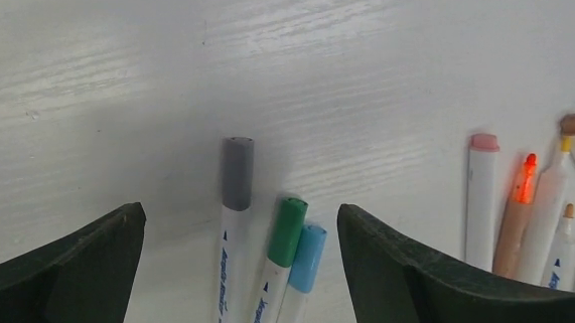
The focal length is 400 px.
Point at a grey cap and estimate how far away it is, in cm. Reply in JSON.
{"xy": [236, 147], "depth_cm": 16.8}
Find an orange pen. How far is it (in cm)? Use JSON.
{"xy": [520, 202], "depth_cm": 20.5}
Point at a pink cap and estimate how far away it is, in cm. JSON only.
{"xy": [484, 142], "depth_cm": 19.3}
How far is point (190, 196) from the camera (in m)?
0.175
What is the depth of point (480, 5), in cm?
18.0
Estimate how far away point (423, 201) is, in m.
0.200
